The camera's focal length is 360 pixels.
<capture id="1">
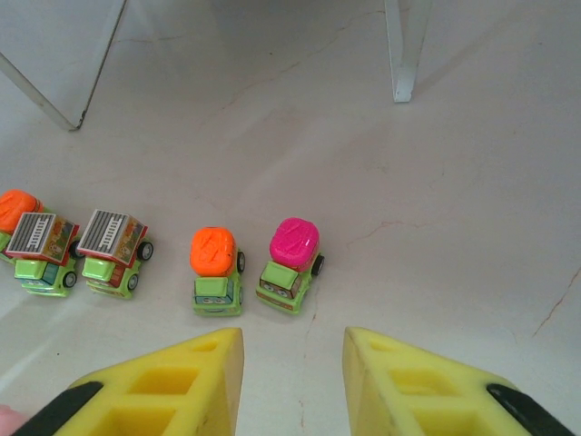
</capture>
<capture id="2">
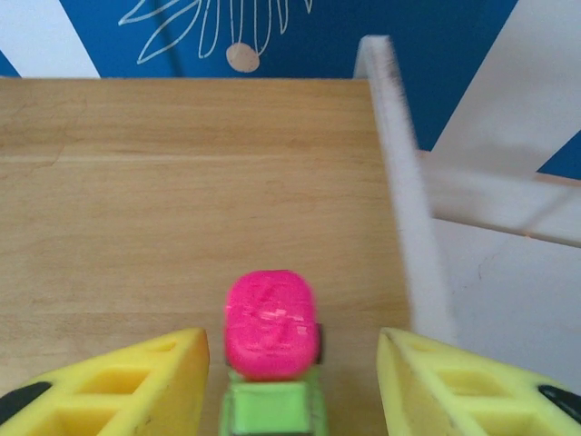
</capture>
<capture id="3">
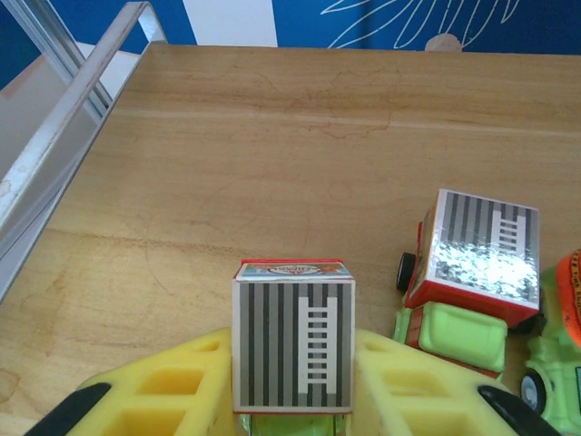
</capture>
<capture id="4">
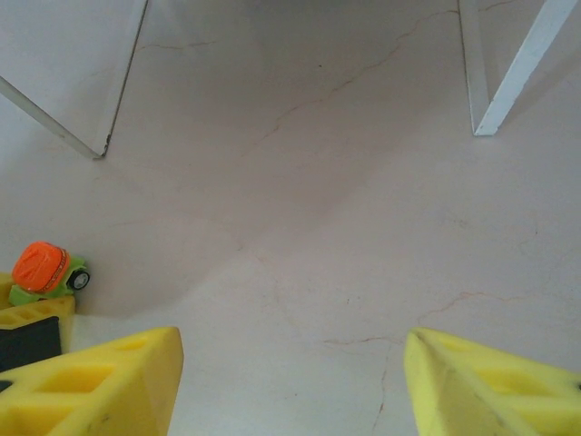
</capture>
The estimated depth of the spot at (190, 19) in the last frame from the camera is 31.5 centimetres.
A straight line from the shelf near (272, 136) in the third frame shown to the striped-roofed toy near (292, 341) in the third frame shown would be 10.8 centimetres long.
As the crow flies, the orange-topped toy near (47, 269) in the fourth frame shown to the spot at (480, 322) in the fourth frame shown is 25.3 centimetres.
